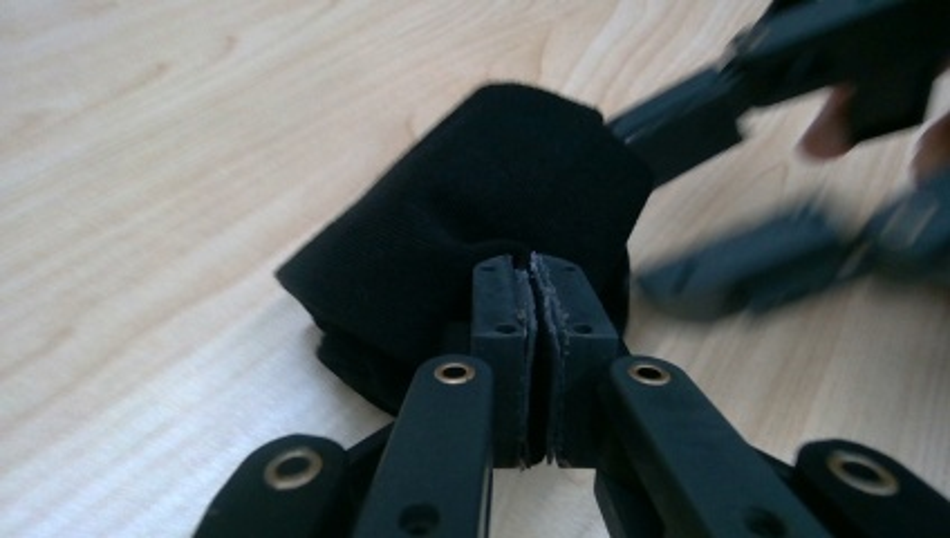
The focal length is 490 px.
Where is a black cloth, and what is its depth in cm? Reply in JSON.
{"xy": [518, 182], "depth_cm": 9.8}
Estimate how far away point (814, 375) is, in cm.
15.1
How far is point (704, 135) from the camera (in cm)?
12.2
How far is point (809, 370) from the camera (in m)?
0.152
